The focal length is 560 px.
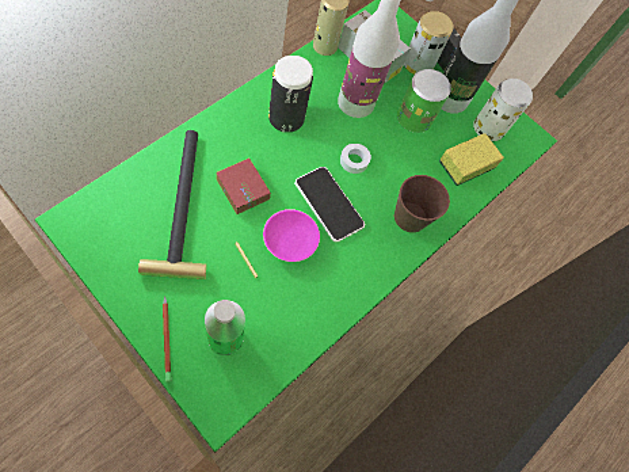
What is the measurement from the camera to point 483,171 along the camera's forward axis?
3.570 feet

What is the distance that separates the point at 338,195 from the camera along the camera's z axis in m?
1.033

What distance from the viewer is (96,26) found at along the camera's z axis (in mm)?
1125

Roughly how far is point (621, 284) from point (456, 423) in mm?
319

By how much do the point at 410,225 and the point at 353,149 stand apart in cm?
18.9

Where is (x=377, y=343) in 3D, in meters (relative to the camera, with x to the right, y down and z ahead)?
(0.211, 0.362, 1.893)

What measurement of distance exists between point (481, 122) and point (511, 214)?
1.146 meters

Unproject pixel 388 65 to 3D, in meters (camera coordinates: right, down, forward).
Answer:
(0.131, -0.303, 0.994)

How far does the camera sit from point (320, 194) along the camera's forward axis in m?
1.029

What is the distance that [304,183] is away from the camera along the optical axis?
103.3 cm

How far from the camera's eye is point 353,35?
3.684 feet

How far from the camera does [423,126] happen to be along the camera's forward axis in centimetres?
110.2

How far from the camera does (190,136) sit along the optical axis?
40.18 inches

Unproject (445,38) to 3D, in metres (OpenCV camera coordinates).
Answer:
(0.253, -0.382, 1.085)

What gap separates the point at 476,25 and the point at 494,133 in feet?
0.730

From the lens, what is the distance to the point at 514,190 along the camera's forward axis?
2213 millimetres

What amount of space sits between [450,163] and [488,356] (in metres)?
0.405
